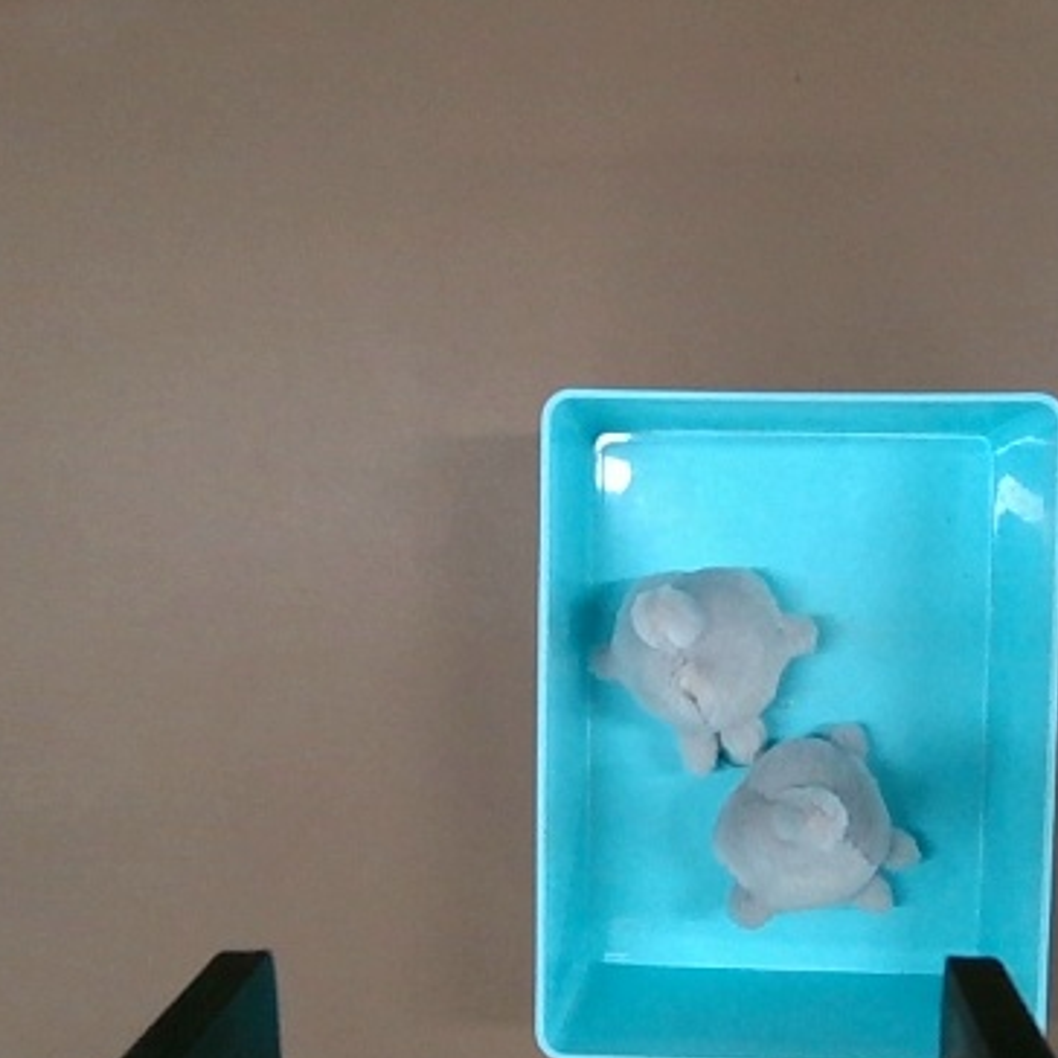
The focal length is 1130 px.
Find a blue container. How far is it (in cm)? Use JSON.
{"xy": [899, 518], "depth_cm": 62.1}
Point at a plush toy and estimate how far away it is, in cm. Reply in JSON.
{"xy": [701, 649], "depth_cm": 55.3}
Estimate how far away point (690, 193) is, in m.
0.616
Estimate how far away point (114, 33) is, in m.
0.626
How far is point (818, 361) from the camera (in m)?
0.618
